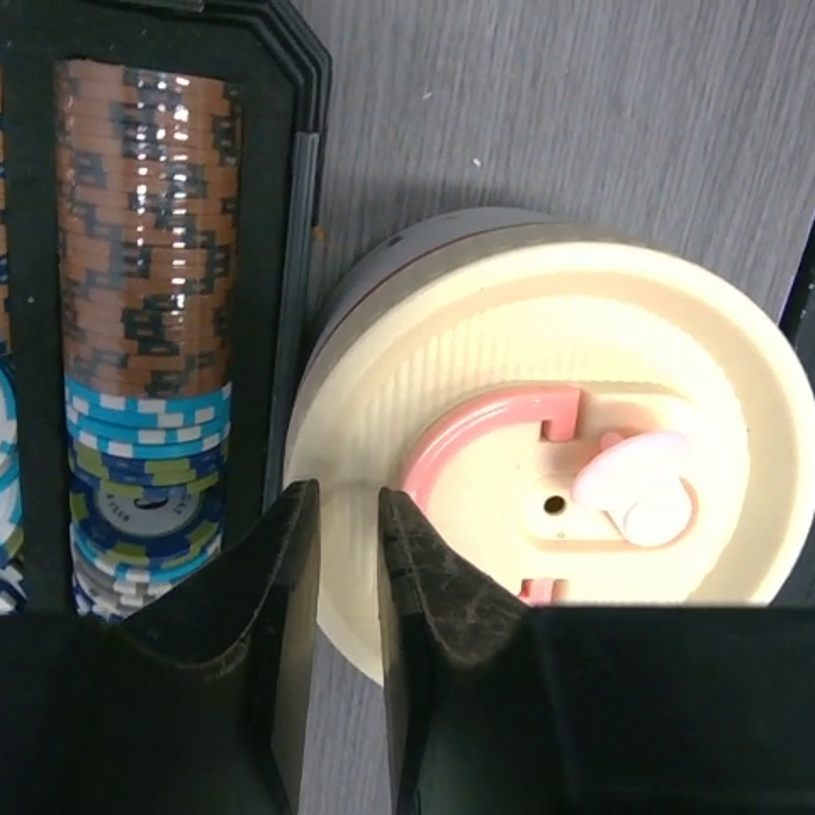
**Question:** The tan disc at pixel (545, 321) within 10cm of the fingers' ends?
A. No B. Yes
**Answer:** B

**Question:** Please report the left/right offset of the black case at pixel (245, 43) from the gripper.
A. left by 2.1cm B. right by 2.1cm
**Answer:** A

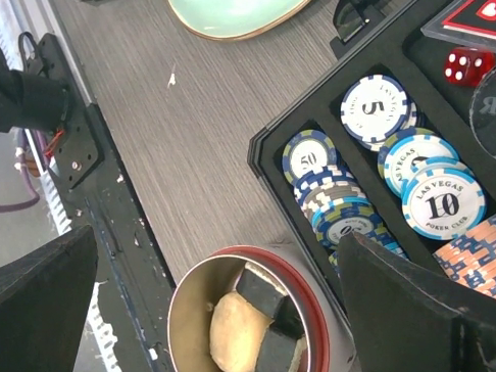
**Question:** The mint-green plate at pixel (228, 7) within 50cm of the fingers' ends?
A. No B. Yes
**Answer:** B

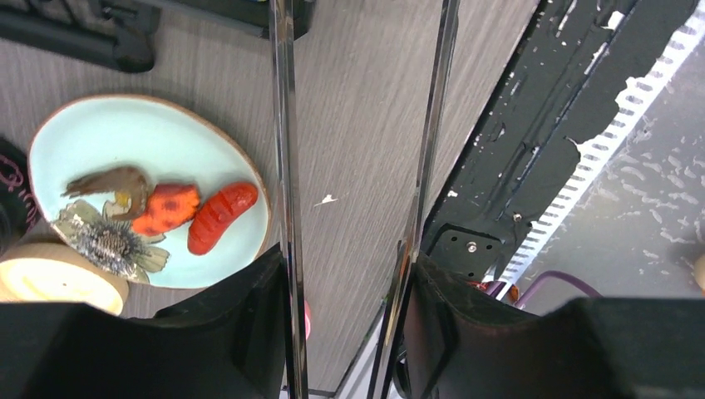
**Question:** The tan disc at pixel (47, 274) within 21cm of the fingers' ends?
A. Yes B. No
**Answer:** B

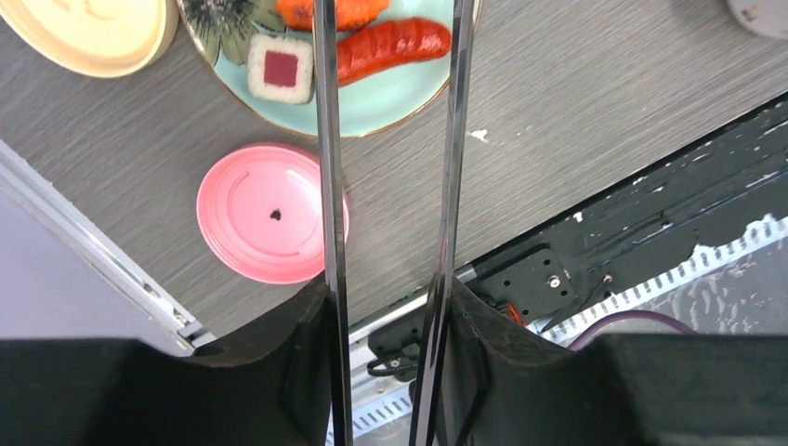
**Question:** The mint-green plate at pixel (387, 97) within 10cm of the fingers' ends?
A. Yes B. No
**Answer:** B

